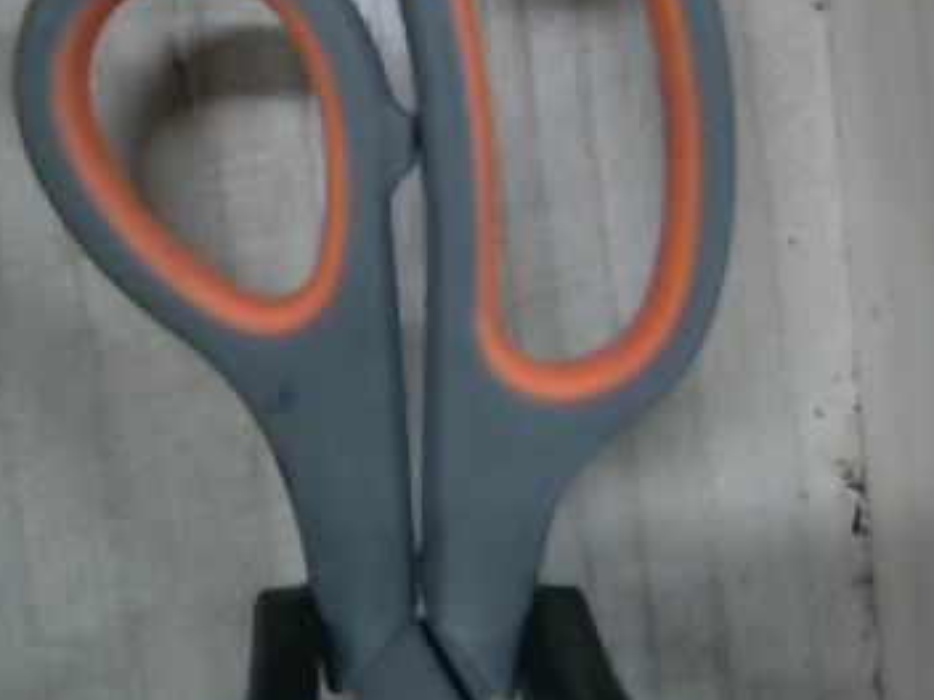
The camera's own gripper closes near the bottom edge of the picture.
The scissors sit 1.9 cm from the gripper's fingertips.
